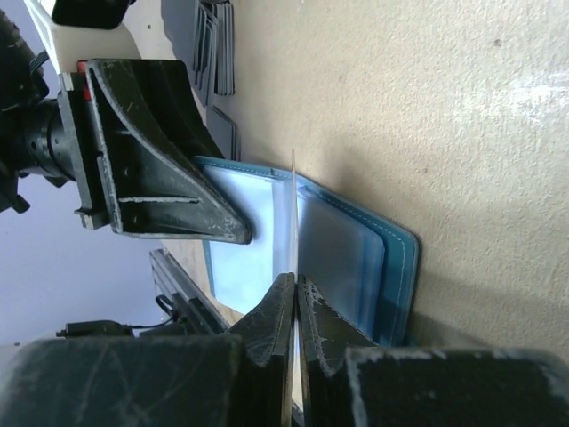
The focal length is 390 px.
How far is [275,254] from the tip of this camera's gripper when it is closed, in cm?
6.5

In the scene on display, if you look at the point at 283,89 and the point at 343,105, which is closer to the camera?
the point at 343,105

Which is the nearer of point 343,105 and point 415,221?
point 415,221

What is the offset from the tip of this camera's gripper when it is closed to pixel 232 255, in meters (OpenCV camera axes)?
(-0.037, -0.002, 0.090)

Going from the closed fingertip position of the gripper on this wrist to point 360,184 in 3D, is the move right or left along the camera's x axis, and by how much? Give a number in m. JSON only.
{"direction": "right", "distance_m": 0.026}

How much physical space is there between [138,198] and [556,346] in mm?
210

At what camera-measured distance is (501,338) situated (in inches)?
4.32

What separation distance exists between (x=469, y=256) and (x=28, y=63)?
0.923 feet

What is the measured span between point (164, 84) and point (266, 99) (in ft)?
0.221

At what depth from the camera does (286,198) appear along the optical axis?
0.197m

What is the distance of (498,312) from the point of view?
10.9cm

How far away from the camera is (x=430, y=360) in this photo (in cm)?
3.2

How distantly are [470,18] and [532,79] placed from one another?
0.025m

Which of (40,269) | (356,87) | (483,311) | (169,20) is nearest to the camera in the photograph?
(483,311)

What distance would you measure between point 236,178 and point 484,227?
0.136m

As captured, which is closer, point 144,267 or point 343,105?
point 343,105

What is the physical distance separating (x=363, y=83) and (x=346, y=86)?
10mm

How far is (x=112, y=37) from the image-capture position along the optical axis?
23.1 cm

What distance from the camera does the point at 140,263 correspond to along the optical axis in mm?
744

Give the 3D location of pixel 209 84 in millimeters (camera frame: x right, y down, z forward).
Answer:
(-55, -94, 286)

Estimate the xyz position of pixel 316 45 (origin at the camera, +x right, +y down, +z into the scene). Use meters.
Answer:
(0.014, -0.072, 0.167)

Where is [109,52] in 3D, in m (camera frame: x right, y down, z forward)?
(-0.102, -0.094, 0.231)

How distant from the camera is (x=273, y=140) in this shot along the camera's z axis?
22.0 cm

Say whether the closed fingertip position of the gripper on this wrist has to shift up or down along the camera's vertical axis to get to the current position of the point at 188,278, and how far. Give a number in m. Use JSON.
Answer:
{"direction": "down", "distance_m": 0.065}

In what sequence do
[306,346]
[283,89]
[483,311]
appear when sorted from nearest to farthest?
[306,346] < [483,311] < [283,89]

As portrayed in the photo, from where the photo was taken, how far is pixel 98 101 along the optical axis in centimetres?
21.4

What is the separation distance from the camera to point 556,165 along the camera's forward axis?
0.290ft
